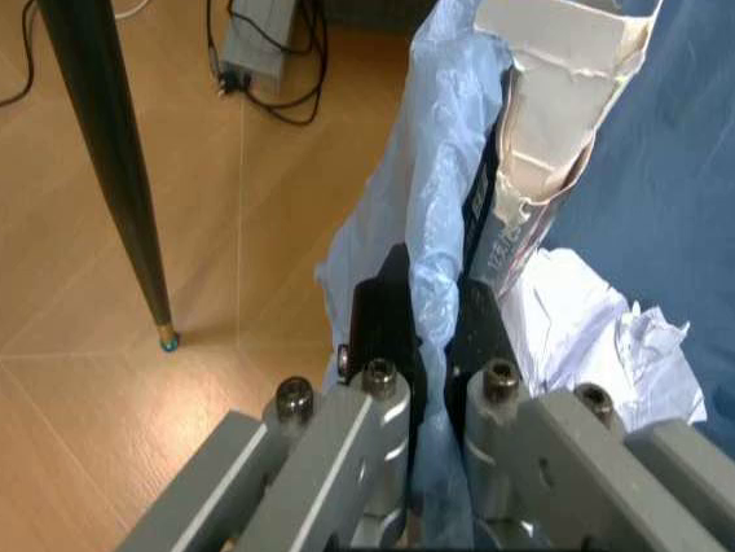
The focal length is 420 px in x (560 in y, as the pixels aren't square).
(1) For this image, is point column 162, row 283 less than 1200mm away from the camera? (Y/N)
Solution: Y.
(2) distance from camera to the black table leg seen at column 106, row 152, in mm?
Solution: 409mm.
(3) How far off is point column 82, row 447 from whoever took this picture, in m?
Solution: 0.731m.
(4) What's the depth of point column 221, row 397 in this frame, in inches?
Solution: 31.1in.
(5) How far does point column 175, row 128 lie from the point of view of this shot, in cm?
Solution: 90.7cm.
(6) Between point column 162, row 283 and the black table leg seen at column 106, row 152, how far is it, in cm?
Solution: 23.6cm.
